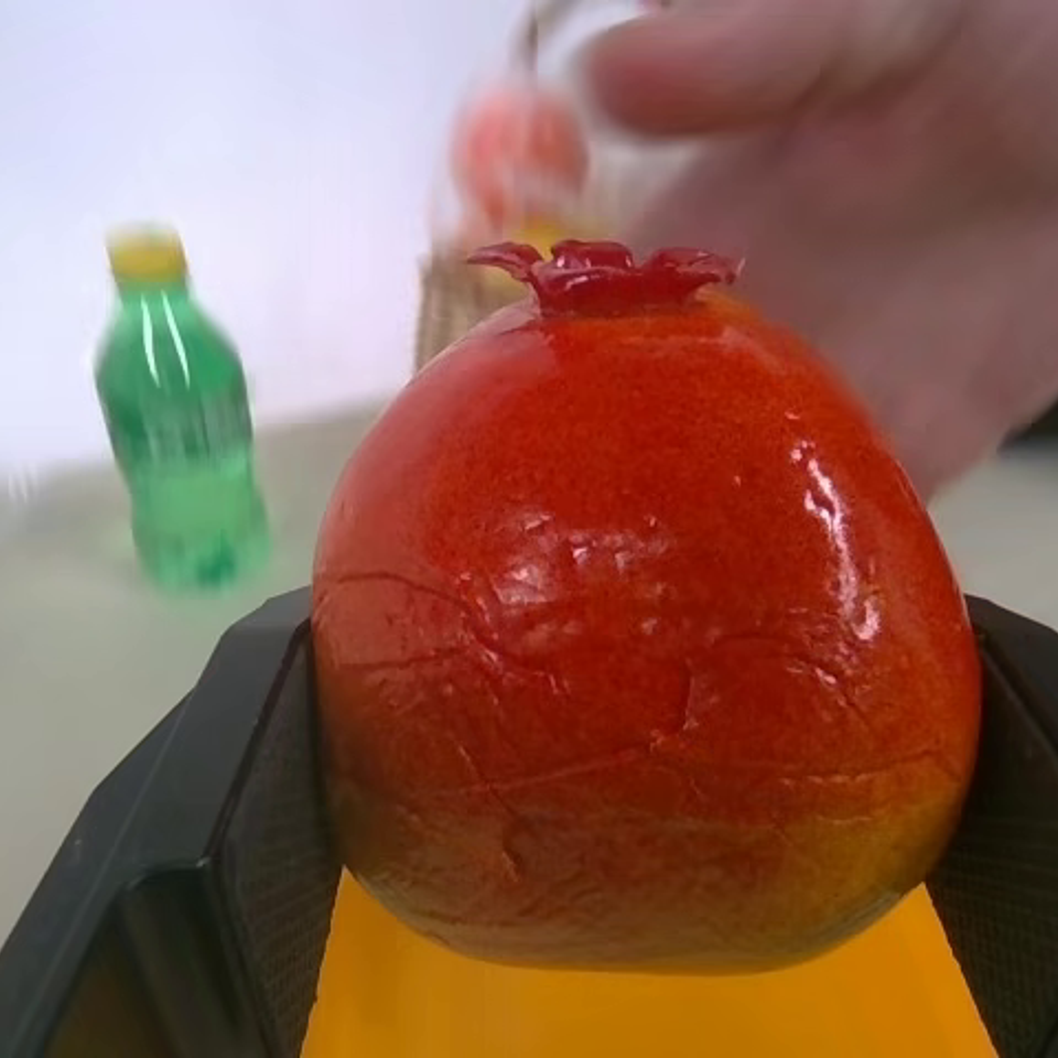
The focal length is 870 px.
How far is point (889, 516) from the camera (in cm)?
7.2
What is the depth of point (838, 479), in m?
0.07
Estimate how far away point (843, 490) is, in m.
0.07
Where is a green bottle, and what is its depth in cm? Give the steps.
Position in the image: (173, 391)
Endpoints: (134, 235), (221, 586)
Size in pixels = √((221 − 134)² + (586 − 235)²) = 362 px
Physical size ≈ 16.3 cm
Distance from the camera = focal length × physical size ÷ size in pixels = 870 × 16.3 ÷ 362 = 39.2 cm
